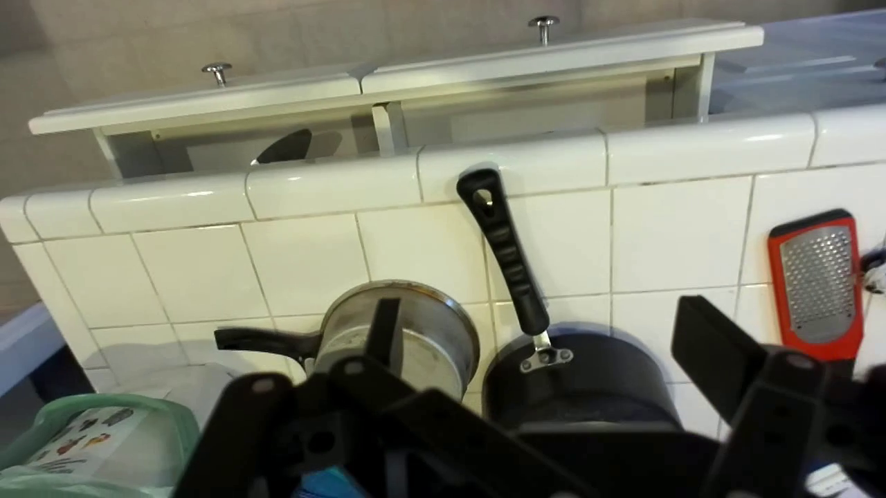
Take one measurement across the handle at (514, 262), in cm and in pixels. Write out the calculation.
True span ≈ 15.3 cm
Edges: (472, 171), (546, 329)
Span in the image = √((546 − 472)² + (329 − 171)²) = 174 px
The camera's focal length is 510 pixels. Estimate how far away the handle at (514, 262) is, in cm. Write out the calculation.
Depth = focal length × true span / span in the image = 510 × 15.3 / 174 = 44.8 cm
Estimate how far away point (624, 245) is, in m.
0.450
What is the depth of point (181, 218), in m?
0.475
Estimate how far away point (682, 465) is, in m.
0.087
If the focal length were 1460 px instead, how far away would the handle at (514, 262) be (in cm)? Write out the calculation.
Depth = focal length × true span / span in the image = 1460 × 15.3 / 174 = 128.4 cm
